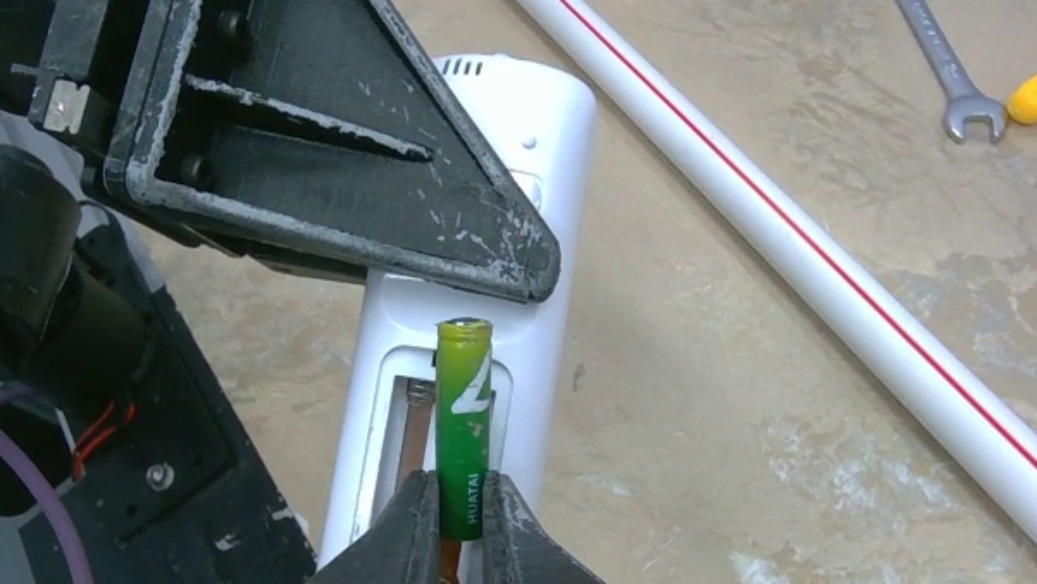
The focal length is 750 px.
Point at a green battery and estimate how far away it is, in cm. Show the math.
Pixel: (462, 352)
Edge pixels: (464, 319), (464, 540)
Apparent span = 540 − 319 = 221 px
Physical span ≈ 4.1 cm
Depth = focal length × physical span ÷ apparent span = 750 × 4.1 ÷ 221 = 13.9 cm
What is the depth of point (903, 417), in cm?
28.9
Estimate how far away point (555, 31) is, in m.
0.405
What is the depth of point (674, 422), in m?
0.313
